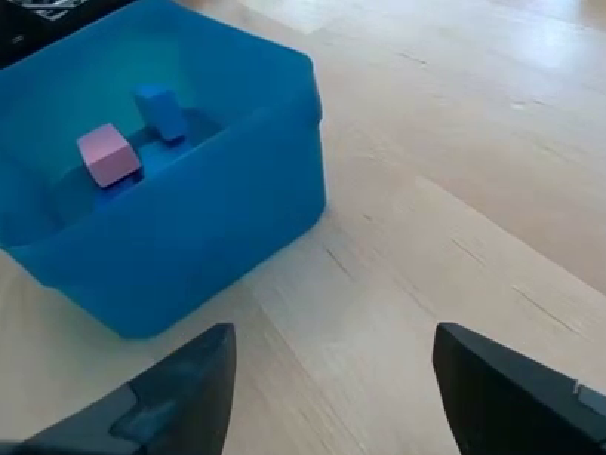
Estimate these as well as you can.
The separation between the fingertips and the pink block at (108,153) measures twenty centimetres.
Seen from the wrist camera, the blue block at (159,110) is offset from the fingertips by nine centimetres to the left.
